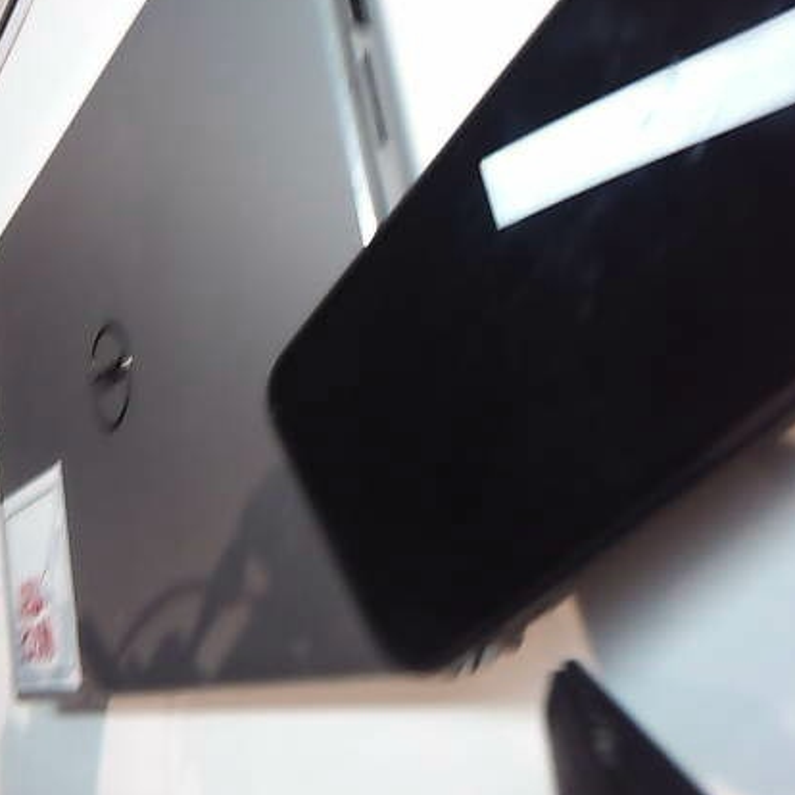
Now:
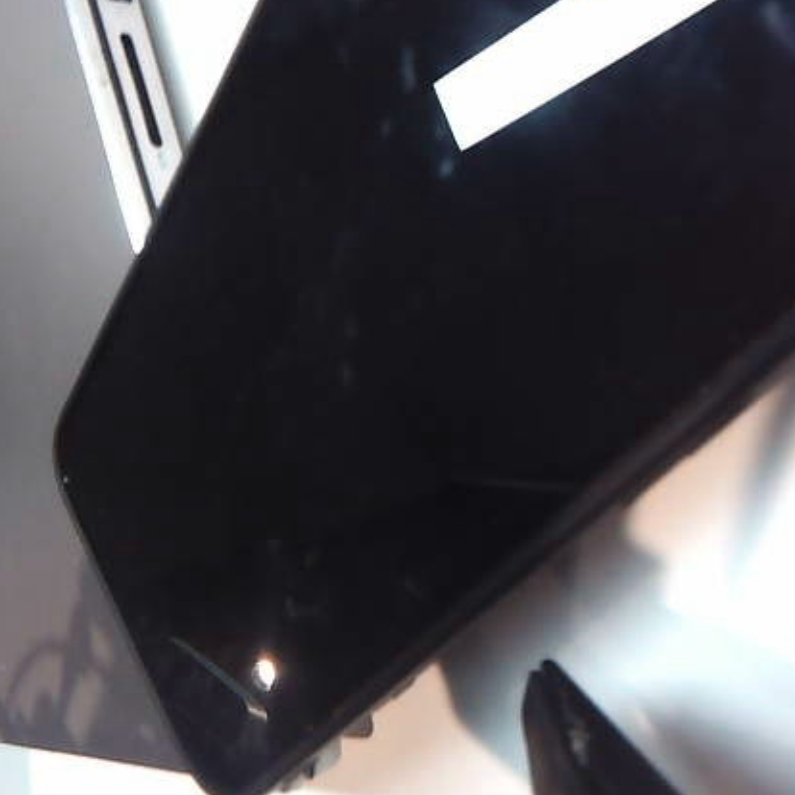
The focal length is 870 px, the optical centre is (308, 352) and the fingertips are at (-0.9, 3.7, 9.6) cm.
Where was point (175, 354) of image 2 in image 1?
[415, 295]
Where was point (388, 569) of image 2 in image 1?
[602, 462]
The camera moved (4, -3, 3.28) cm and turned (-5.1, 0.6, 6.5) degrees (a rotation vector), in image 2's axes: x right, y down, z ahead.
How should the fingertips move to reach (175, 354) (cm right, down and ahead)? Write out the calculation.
Match in image 1: (415, 295)
Lens distortion: small
Without the rotation = (415, 295) rotated by (5.1, -0.6, -6.5) degrees = (395, 205)
Shift in x = 395 - 175 = 220 px
Pixels from centre = 395 - 308 = 87 px
Depth = (focal length * move right - pixels from centre * move ahead) / shift = (870 * 4 - 87 * 3.28) / 220 = (3480 - 285.36) / 220 = 3194.64 / 220 = 14.5 cm
Right of the camera = (x - centre x) * depth / focal length = (175 - 308) * 14.5 / 870 = -2.2 cm
Down from the camera = (y - centre y) * depth / focal length = (354 - 352) * 14.5 / 870 = 0.0 cm
From the fingertips = (right, down, depth) - fingertips = (-2.2, 0.0, 14.5) - (-0.9, 3.7, 9.6) = (-1.3, -3.7, 4.9) cm
Would the fingertips close on that exact spot? no
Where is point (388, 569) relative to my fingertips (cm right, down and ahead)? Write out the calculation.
Match in image 1: (602, 462)
Lens distortion: small
Without the rotation = (602, 462) rotated by (5.1, -0.6, -6.5) degrees = (596, 351)
Shift in y = 351 - 569 = -218 px
Pixels from centre = 351 - 352 = -1 px
Depth = (focal length * move down - pixels from centre * move ahead) / shift = (870 * (-3) - (-1) * 3.28) / (-218) = (-2610 - (-3.28)) / (-218) = -2606.72 / (-218) = 12.0 cm
Right of the camera = (x - centre x) * depth / focal length = (388 - 308) * 12.0 / 870 = 1.1 cm
Down from the camera = (y - centre y) * depth / focal length = (569 - 352) * 12.0 / 870 = 3.0 cm
From the fingertips = (right, down, depth) - fingertips = (1.1, 3.0, 12.0) - (-0.9, 3.7, 9.6) = (2.0, -0.7, 2.4) cm
Would the fingertips close on that exact spot? no
